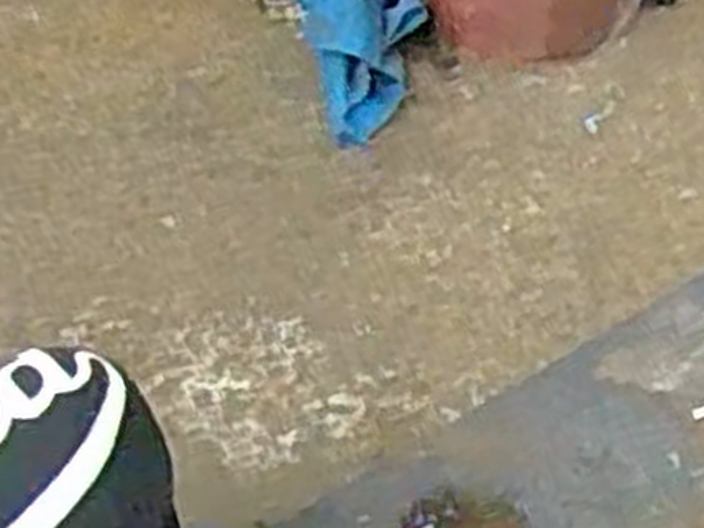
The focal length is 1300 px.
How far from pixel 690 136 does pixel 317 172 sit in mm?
372

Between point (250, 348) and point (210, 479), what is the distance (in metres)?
0.123

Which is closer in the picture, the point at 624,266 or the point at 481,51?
the point at 624,266

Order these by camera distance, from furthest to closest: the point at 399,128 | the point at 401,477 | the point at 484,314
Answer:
the point at 399,128 > the point at 484,314 > the point at 401,477

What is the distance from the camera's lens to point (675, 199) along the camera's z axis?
1.237 meters

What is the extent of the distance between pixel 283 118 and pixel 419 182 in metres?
0.156

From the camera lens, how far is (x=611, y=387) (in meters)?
0.667

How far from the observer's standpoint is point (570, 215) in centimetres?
121.6

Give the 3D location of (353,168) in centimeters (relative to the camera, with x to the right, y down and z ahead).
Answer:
(0.2, -9.2, 124.6)

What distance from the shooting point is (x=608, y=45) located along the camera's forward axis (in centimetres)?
132.1

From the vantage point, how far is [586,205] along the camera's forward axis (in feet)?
4.020

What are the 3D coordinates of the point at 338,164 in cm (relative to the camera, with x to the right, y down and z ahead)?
(-1.3, -9.6, 125.0)

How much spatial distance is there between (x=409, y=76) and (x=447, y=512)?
752 millimetres

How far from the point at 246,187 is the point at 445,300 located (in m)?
0.228

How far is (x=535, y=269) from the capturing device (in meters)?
1.180

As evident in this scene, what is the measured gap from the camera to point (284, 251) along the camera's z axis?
118.5cm

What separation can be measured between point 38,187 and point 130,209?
0.089m

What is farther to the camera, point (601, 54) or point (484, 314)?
point (601, 54)

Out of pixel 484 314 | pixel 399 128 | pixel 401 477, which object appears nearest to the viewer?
pixel 401 477

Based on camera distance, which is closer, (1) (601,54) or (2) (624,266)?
(2) (624,266)

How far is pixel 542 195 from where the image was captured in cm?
122.9

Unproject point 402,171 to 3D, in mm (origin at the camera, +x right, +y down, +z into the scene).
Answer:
(49, -89, 1246)

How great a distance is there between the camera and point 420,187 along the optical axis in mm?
1235
